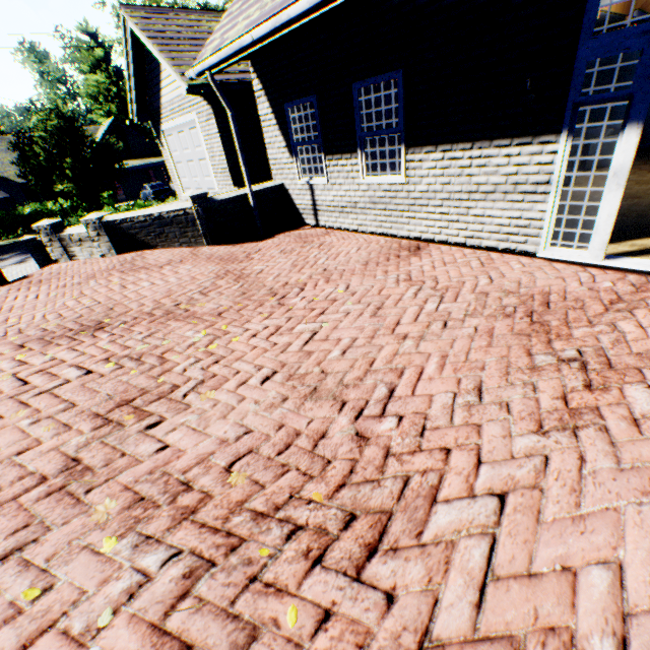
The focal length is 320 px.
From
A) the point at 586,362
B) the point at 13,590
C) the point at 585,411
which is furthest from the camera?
the point at 586,362

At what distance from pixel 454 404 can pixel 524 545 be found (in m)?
1.02

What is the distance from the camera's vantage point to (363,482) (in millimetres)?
2090

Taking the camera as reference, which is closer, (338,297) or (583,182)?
(338,297)

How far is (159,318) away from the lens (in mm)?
4434

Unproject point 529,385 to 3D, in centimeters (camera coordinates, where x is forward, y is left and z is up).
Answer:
(264, -166, -49)

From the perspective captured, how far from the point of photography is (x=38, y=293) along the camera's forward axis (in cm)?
591

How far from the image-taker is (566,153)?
13.0 ft

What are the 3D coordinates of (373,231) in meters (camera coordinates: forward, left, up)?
(6.73, -1.00, 1.95)

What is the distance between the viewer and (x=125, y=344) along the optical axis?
3.89 metres

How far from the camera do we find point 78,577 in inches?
70.1

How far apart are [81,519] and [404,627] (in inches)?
78.8

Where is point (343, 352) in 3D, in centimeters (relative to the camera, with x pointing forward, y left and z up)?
(333, -19, -29)

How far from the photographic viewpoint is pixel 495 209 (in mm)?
4812

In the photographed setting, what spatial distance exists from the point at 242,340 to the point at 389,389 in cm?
182

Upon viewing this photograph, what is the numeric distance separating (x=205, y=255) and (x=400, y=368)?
17.3 ft

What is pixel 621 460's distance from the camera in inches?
79.0

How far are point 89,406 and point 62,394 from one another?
1.50 ft

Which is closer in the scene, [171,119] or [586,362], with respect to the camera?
[586,362]

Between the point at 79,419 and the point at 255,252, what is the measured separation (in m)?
4.58

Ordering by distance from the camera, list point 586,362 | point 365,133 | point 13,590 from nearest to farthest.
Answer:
point 13,590 < point 586,362 < point 365,133

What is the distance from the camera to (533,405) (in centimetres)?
245
